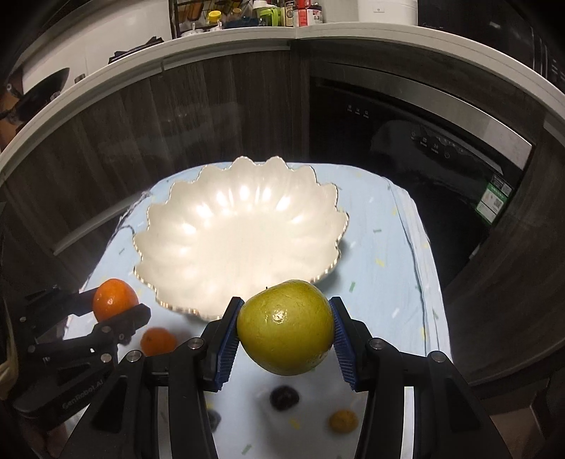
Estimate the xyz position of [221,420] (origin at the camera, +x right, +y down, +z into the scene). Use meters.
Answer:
(-0.066, 0.183, 0.161)

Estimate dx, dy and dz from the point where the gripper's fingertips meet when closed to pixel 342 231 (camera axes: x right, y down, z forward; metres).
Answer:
(0.064, -0.050, 0.111)

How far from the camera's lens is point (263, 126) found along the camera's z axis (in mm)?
604

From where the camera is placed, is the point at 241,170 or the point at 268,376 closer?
the point at 268,376

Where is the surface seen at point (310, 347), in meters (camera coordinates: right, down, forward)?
(0.011, 0.045, 0.086)

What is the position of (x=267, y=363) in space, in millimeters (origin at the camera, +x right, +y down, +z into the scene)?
(-8, 55, 88)

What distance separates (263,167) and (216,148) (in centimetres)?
32.1

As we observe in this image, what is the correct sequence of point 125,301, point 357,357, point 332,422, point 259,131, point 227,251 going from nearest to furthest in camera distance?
point 357,357
point 125,301
point 332,422
point 227,251
point 259,131

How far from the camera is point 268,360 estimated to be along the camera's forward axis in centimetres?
8.7

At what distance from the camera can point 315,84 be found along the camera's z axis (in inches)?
19.77

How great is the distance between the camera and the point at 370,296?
24.9 cm

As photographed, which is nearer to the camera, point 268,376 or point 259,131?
point 268,376

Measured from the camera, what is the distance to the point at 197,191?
343 millimetres

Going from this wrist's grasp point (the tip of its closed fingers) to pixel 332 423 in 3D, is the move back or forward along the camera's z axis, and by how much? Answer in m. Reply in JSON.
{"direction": "forward", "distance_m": 0.019}

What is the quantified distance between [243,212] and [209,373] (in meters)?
0.31

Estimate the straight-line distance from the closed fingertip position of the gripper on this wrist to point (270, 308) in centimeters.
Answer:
4.0

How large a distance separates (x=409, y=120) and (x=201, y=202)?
16.94 inches

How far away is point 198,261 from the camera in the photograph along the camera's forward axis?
0.29 m

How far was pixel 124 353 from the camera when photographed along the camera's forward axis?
0.20 metres

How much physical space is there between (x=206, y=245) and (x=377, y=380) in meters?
0.30

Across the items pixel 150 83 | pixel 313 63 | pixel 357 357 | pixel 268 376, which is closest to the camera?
pixel 357 357

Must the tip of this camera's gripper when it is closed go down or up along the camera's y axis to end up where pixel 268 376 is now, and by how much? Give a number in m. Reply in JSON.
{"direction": "down", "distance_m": 0.104}

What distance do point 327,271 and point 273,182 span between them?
0.667 feet

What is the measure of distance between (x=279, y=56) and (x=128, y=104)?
433 millimetres

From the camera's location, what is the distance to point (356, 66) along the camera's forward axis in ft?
1.17

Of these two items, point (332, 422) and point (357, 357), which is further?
point (332, 422)

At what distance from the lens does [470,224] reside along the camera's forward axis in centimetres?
30.5
